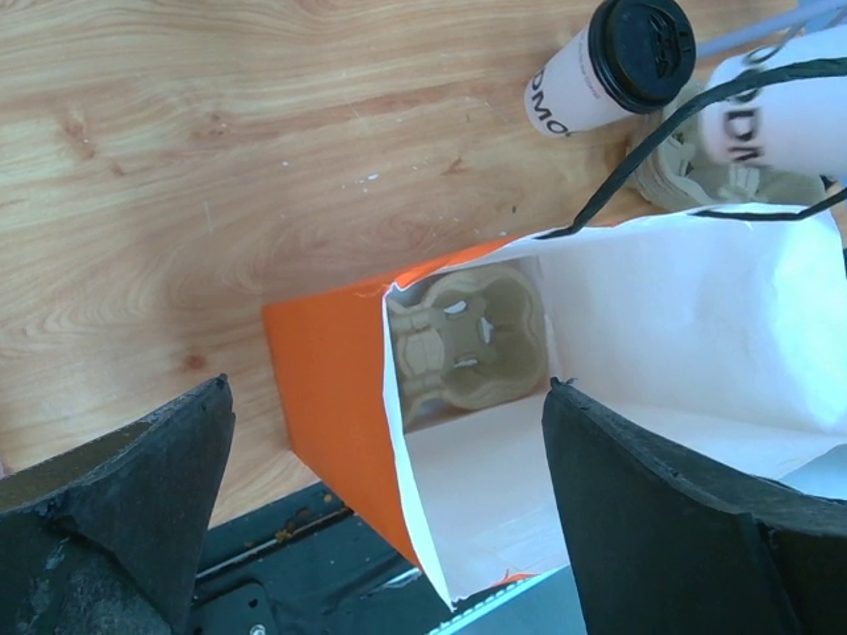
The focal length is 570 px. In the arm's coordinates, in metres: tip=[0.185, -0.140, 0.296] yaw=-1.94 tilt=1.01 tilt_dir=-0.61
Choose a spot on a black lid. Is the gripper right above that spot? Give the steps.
Black lid: pixel (641, 33)
Where the gripper would land: (248, 372)
Offset right in the picture ≈ 0.255 m
Offset up in the picture ≈ 0.249 m
Picture right, in the arm's axes = (cos(yaw), sin(yaw)) = (cos(-1.94), sin(-1.94)) = (-0.361, -0.933)
Picture up, in the arm's axes = (-sin(yaw), cos(yaw)) = (0.933, -0.361)
Move = offset right × picture right + offset up × picture up = 0.255 × (-0.361, -0.933) + 0.249 × (0.933, -0.361) = (0.140, -0.328) m
Target = tip + move = (0.185, -0.140) + (0.140, -0.328) = (0.325, -0.468) m
Distance to move = √(0.140² + (-0.328)²) = 0.357 m
Lined up (within 0.02 m)? 0.357 ≥ 0.02, so no
